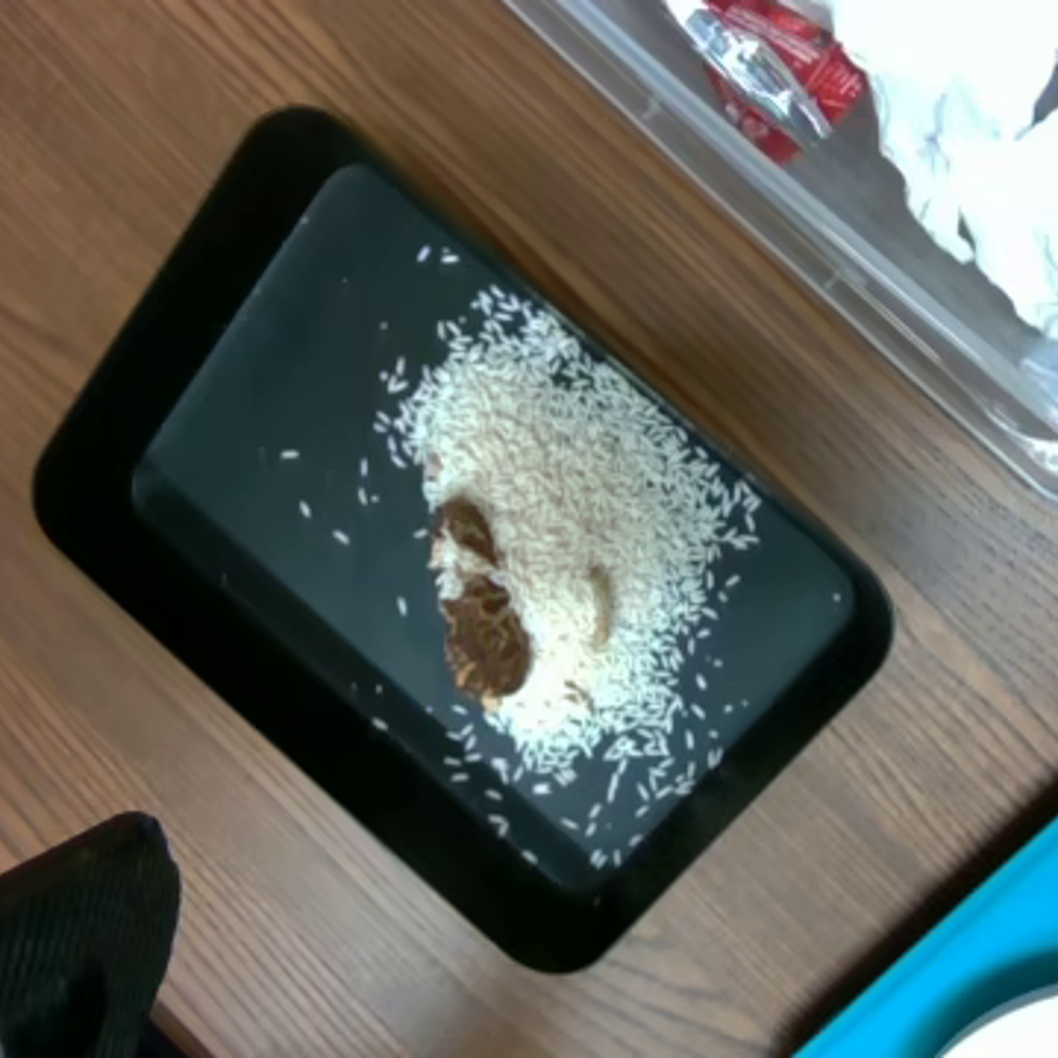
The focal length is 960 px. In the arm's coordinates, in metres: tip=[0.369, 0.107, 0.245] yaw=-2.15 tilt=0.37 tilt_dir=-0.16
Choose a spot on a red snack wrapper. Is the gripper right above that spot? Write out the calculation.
Red snack wrapper: pixel (824, 60)
Where the gripper would land: (746, 549)
Error right in the image ≈ 0.022 m
Error up in the image ≈ 0.146 m
Image right, in the arm's axes = (cos(yaw), sin(yaw)) = (cos(-2.15), sin(-2.15)) = (-0.547, -0.837)
Image up, in the arm's axes = (-sin(yaw), cos(yaw)) = (0.837, -0.547)
Move = error right × image right + error up × image up = 0.022 × (-0.547, -0.837) + 0.146 × (0.837, -0.547) = (0.110, -0.098) m
Target = tip + move = (0.369, 0.107) + (0.110, -0.098) = (0.479, 0.009) m
Distance to move = √(0.110² + (-0.098)²) = 0.147 m
Lined up (within 0.02 m)? 0.147 ≥ 0.02, so no
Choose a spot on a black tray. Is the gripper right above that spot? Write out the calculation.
Black tray: pixel (216, 454)
Where the gripper would land: (746, 549)
Error right in the image ≈ -0.206 m
Error up in the image ≈ 0.031 m
Image right, in the arm's axes = (cos(yaw), sin(yaw)) = (cos(-2.15), sin(-2.15)) = (-0.547, -0.837)
Image up, in the arm's axes = (-sin(yaw), cos(yaw)) = (0.837, -0.547)
Move = error right × image right + error up × image up = -0.206 × (-0.547, -0.837) + 0.031 × (0.837, -0.547) = (0.139, 0.155) m
Target = tip + move = (0.369, 0.107) + (0.139, 0.155) = (0.508, 0.262) m
Distance to move = √(0.139² + 0.155²) = 0.208 m
Lined up (within 0.02 m)? 0.208 ≥ 0.02, so no
